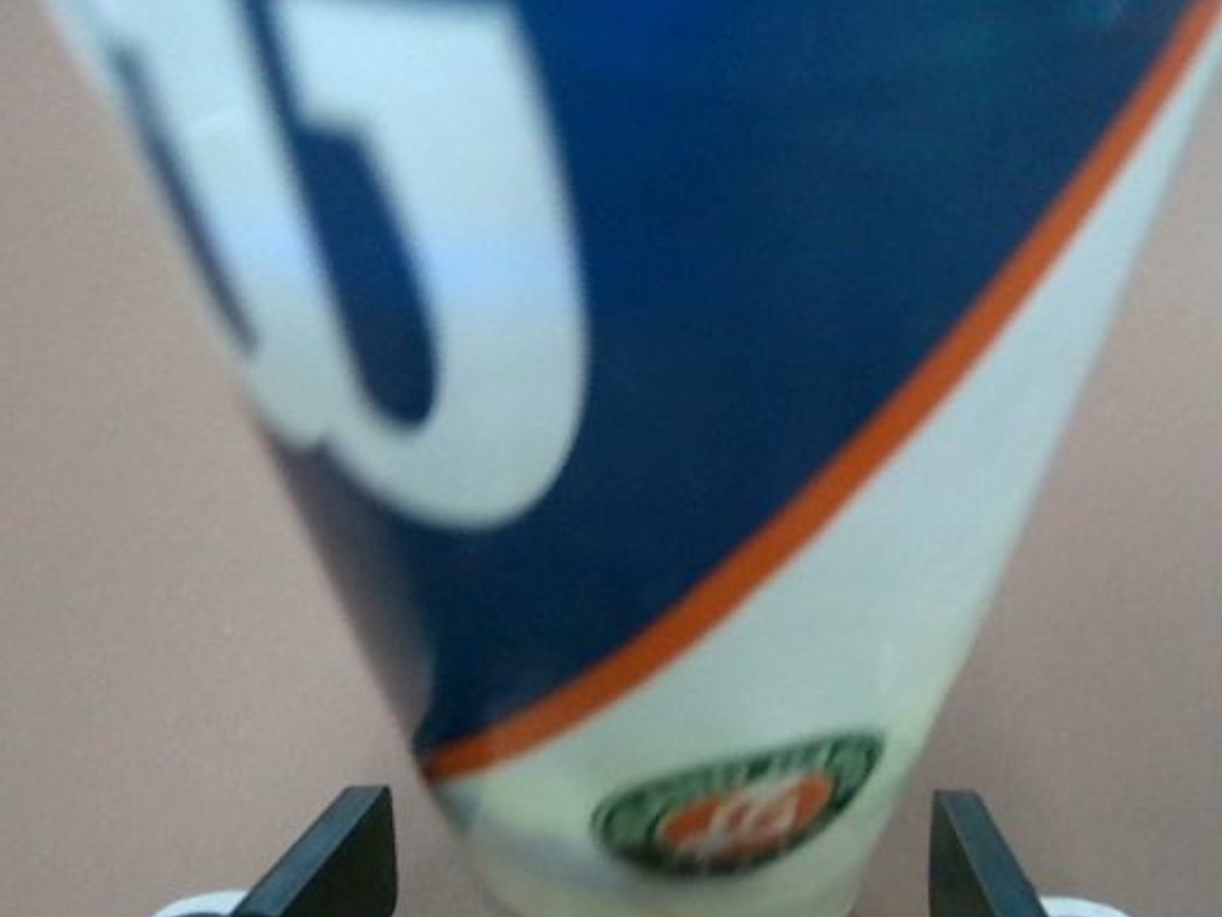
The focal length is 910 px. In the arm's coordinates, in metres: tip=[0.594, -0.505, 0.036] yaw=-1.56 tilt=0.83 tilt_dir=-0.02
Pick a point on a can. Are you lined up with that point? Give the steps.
Can: pixel (736, 464)
Where the gripper would land if lowered vertically: (662, 841)
Offset right in the picture: about 0.010 m
Offset up in the picture: about -0.010 m (as if seen from straight overhead; perspective puts the point's pixel above the landing spot)
Picture right, in the arm's axes = (cos(yaw), sin(yaw)) = (cos(-1.56), sin(-1.56)) = (0.011, -1.000)
Picture up, in the arm's axes = (-sin(yaw), cos(yaw)) = (1.000, 0.011)
Move = offset right * picture right + offset up * picture up = 0.010 * (0.011, -1.000) + (-0.010) * (1.000, 0.011) = (-0.010, -0.010) m
New position = tip + move = (0.594, -0.505) + (-0.010, -0.010) = (0.584, -0.515) m
Length of the move = sqrt((-0.010)^2 + (-0.010)^2) = 0.014 m
Lined up (within 0.02 m)? 0.014 < 0.02, so yes
